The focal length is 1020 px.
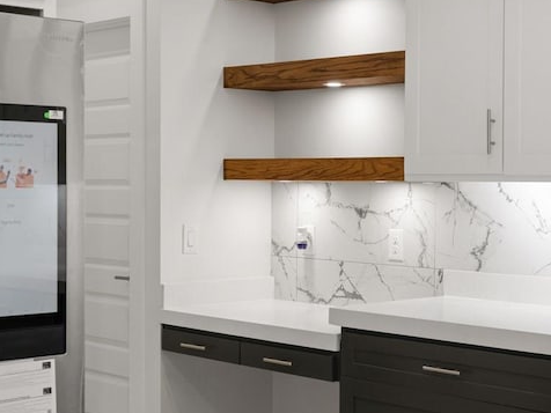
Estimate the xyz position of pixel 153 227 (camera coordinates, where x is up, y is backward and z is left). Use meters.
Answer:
(-0.09, -4.25, 0.51)

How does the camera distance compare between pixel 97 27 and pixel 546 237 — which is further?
pixel 97 27

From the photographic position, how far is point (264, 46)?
15.0 feet

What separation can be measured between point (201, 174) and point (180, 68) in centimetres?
45

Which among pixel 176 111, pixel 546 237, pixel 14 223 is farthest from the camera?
pixel 176 111

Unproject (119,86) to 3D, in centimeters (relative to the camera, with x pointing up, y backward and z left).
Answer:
(52, -446, 68)

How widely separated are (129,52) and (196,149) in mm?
533

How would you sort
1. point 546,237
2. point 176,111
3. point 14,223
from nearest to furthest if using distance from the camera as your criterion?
point 14,223 < point 546,237 < point 176,111

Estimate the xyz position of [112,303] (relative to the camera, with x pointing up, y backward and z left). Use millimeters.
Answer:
(-435, -4564, 726)

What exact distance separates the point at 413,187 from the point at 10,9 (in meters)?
1.83

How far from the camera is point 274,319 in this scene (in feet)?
12.7

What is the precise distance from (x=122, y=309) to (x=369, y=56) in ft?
5.23

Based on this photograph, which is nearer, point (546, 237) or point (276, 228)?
point (546, 237)

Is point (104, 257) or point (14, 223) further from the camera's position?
point (104, 257)

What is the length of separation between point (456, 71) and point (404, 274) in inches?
38.0

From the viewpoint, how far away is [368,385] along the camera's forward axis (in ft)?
11.1

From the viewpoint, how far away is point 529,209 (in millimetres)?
3646

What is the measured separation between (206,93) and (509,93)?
1496mm

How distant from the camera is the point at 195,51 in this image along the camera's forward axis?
4.30 m

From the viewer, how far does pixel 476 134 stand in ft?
11.1

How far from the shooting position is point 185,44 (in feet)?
14.0

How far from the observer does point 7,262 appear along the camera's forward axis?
2.48 metres

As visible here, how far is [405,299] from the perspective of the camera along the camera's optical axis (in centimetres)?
403
